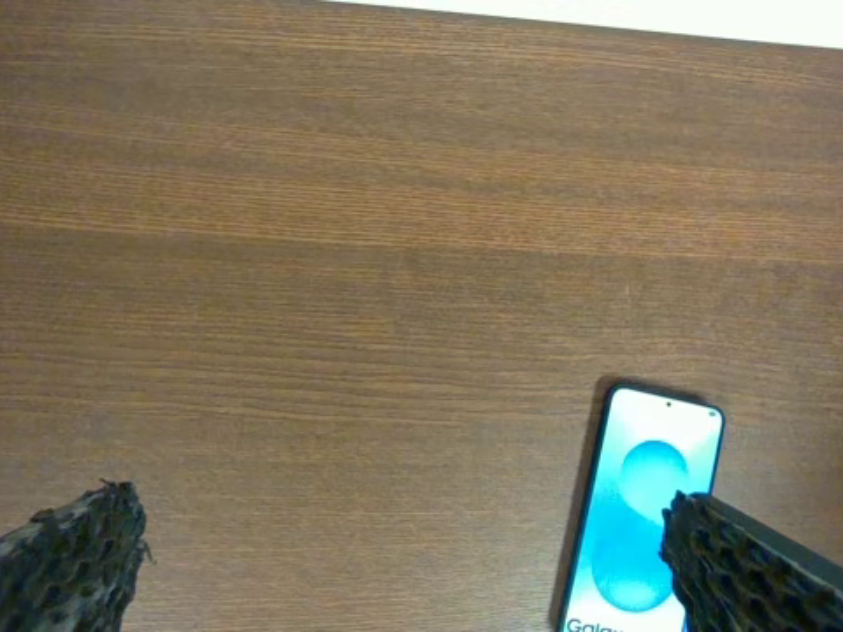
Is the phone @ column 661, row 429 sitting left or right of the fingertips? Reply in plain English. Right, that's it.
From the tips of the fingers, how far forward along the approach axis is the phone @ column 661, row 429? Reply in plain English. It's 21.1 centimetres.
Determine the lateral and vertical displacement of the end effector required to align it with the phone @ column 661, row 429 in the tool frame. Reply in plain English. Move the gripper 15.1 centimetres to the right and 14.2 centimetres down.
